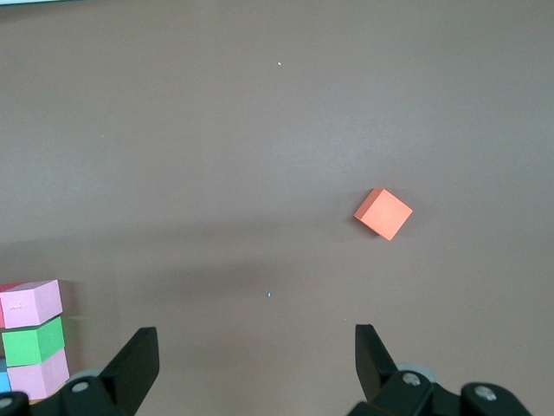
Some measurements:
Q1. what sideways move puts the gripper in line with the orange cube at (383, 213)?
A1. Best guess: 0.181 m to the right.

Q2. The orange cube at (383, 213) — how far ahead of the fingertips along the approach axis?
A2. Still 0.371 m.

